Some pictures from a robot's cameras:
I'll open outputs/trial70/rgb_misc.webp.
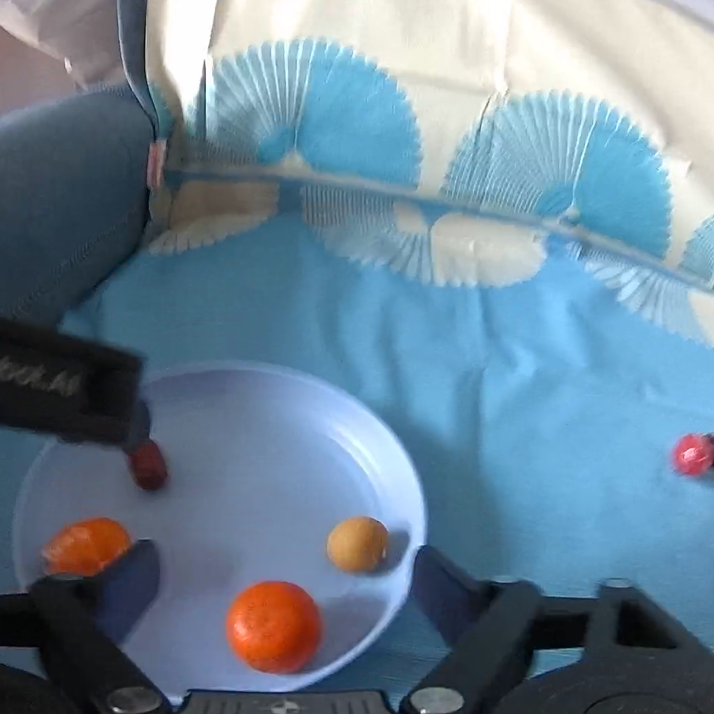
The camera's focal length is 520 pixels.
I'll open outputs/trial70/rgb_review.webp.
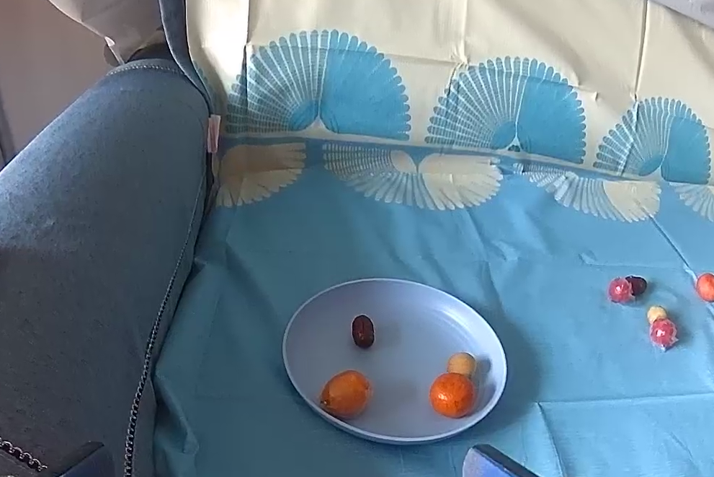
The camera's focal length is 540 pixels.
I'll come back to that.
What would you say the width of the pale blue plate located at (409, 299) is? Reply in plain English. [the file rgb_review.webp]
201 millimeters wide.
